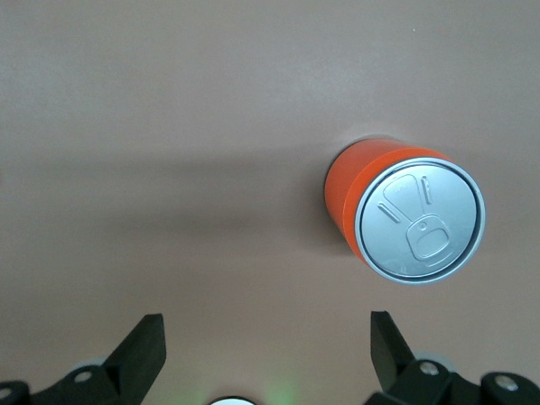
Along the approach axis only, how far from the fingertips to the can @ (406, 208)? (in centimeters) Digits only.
25.8
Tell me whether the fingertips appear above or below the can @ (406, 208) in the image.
below
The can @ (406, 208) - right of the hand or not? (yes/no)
yes
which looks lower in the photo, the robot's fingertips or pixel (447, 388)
pixel (447, 388)
